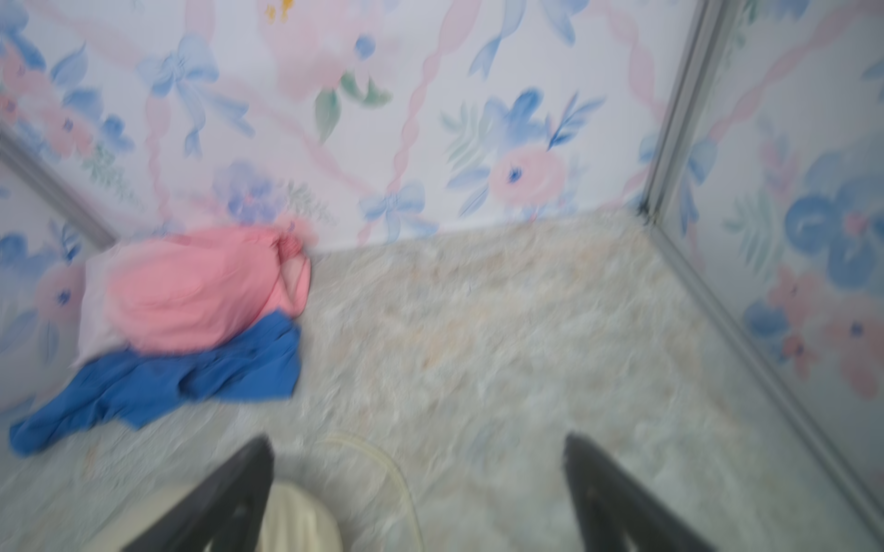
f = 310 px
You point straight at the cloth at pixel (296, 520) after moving 121 millimetres to the left and 255 millimetres down.
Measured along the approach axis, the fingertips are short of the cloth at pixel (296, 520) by 110 millimetres.
